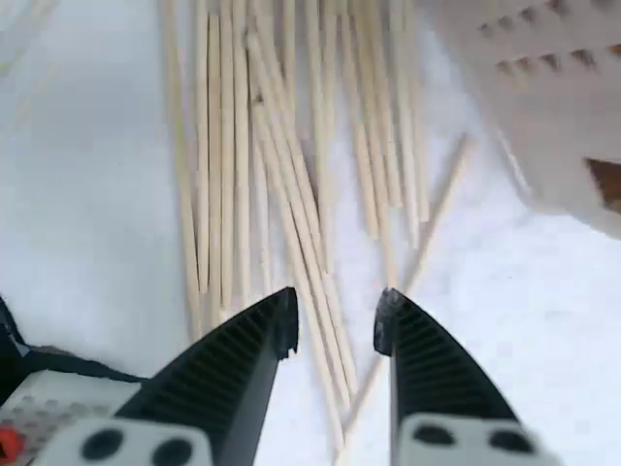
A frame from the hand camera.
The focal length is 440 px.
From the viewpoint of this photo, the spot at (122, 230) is 22.9 cm away.
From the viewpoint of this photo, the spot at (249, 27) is 21.3 cm away.
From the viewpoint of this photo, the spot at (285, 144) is 22.5 cm away.
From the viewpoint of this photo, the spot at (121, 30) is 20.9 cm away.
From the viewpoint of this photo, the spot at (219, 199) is 23.1 cm away.
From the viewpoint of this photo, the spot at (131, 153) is 22.1 cm away.
